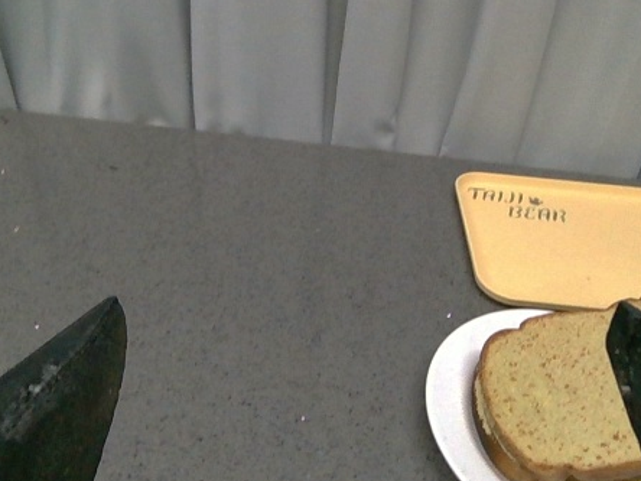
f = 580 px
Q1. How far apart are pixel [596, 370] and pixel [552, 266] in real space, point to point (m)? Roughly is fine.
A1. Approximately 0.21 meters

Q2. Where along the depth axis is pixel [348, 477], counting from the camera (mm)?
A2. Approximately 377 millimeters

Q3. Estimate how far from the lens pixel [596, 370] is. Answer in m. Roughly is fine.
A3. Approximately 0.37 meters

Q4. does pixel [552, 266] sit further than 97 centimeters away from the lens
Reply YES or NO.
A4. NO

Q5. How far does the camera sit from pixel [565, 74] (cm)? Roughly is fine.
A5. Approximately 67 centimeters

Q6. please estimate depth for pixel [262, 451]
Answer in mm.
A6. Approximately 388 millimeters

